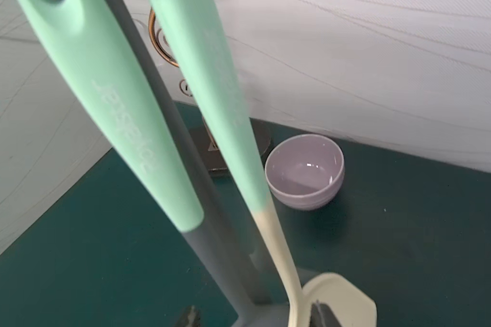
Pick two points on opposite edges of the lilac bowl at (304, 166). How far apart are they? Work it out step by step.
Physical size ≈ 12.0 cm
Opposite edges: (304, 134), (304, 210)
Size in pixels = 210 − 134 = 76 px
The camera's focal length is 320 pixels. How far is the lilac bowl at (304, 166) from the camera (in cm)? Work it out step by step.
Depth = focal length × physical size / size in pixels = 320 × 12.0 / 76 = 50.5 cm
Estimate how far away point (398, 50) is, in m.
0.45
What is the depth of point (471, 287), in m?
0.36
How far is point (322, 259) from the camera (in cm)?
43.2
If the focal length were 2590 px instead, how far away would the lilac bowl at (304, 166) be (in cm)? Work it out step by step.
Depth = focal length × physical size / size in pixels = 2590 × 12.0 / 76 = 408.9 cm
